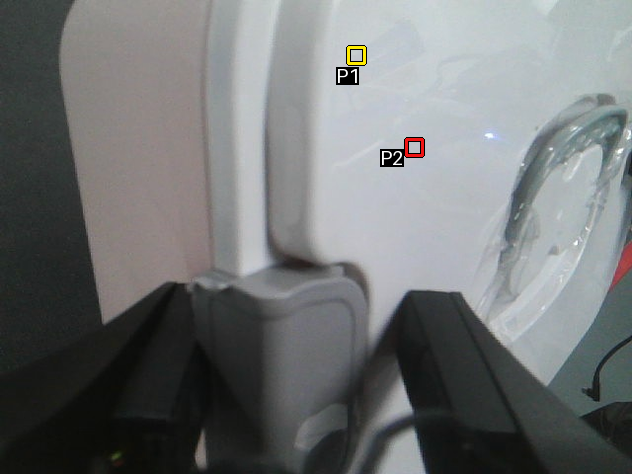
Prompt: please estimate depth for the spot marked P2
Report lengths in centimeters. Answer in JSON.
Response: {"estimate_cm": 11.4}

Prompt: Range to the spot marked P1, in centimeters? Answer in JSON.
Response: {"estimate_cm": 8.9}

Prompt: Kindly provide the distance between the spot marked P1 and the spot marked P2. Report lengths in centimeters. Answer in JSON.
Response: {"estimate_cm": 3.2}

